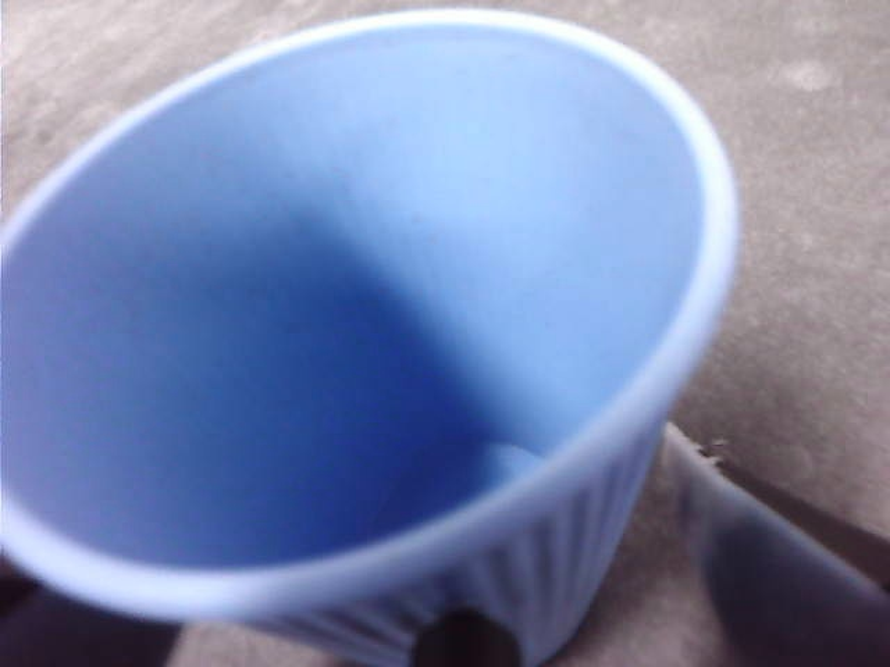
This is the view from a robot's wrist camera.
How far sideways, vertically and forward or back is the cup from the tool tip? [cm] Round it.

left 2 / up 3 / forward 0

